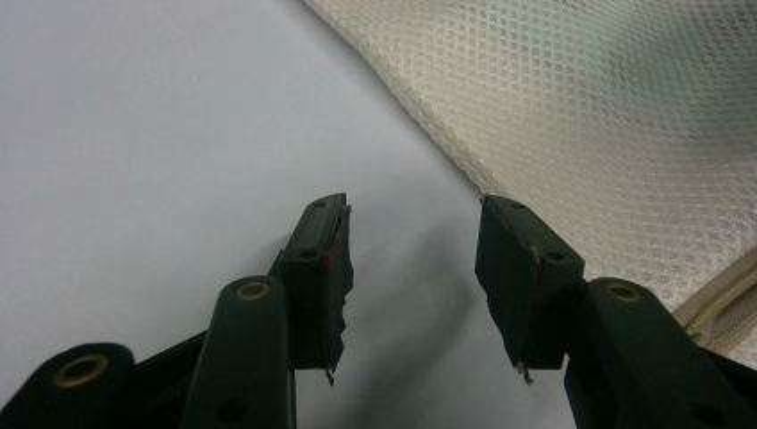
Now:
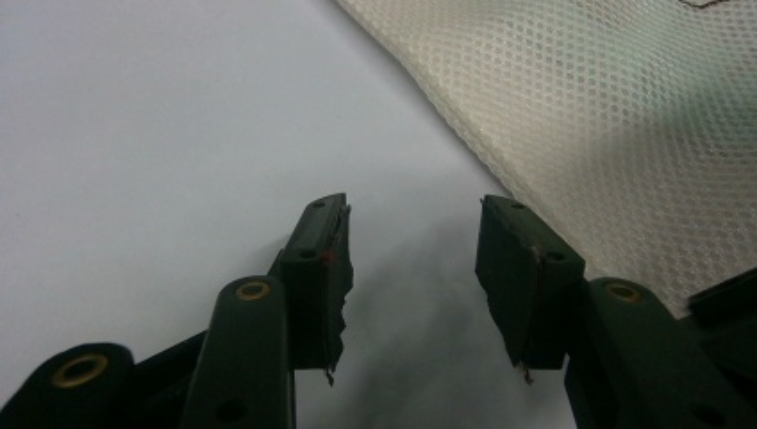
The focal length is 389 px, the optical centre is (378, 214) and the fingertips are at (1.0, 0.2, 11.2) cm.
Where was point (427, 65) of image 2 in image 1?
[388, 56]
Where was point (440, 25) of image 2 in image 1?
[400, 14]
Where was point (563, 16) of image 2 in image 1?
[527, 1]
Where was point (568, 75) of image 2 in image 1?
[534, 61]
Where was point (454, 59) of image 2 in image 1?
[415, 49]
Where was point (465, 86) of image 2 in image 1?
[427, 76]
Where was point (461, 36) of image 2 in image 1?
[422, 24]
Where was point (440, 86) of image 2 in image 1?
[401, 77]
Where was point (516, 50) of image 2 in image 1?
[480, 37]
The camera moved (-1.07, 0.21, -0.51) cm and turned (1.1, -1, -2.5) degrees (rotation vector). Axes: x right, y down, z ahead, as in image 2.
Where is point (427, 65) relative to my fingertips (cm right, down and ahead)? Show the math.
In image 1: (388, 56)
Lens distortion: small
With the camera's turn undone = (388, 56) rotated by (-1.1, 1, 2.5) degrees = (401, 65)
Shift in x = 401 − 427 = -26 px
Pixels from centre = 401 − 378 = 23 px
Depth = (focal length × move right − pixels from centre × move ahead) ÷ shift = (389 × (-1.07) − 23 × (-0.51)) ÷ (-26) = (-416.23 − (-11.73)) ÷ (-26) = -404.5 ÷ (-26) = 15.6 cm
Right of the camera = (x − centre x) × depth ÷ focal length = (427 − 378) × 15.6 ÷ 389 = 2.0 cm
Down from the camera = (y − centre y) × depth ÷ focal length = (65 − 214) × 15.6 ÷ 389 = -6.0 cm
From the fingertips = (right, down, depth) − fingertips = (2.0, -6.0, 15.6) − (1.0, 0.2, 11.2) = (1.0, -6.2, 4.4) cm
Would closing now pinch that exact spot? no
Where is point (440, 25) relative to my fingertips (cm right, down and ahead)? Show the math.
In image 1: (400, 14)
Lens distortion: small
With the camera's turn undone = (400, 14) rotated by (-1.1, 1, 2.5) degrees = (415, 24)
Shift in x = 415 − 440 = -25 px
Pixels from centre = 415 − 378 = 37 px
Depth = (focal length × move right − pixels from centre × move ahead) ÷ shift = (389 × (-1.07) − 37 × (-0.51)) ÷ (-25) = (-416.23 − (-18.87)) ÷ (-25) = -397.36 ÷ (-25) = 15.9 cm
Right of the camera = (x − centre x) × depth ÷ focal length = (440 − 378) × 15.9 ÷ 389 = 2.5 cm
Down from the camera = (y − centre y) × depth ÷ focal length = (25 − 214) × 15.9 ÷ 389 = -7.7 cm
From the fingertips = (right, down, depth) − fingertips = (2.5, -7.7, 15.9) − (1.0, 0.2, 11.2) = (1.5, -7.9, 4.7) cm
Would closing now pinch that exact spot? no
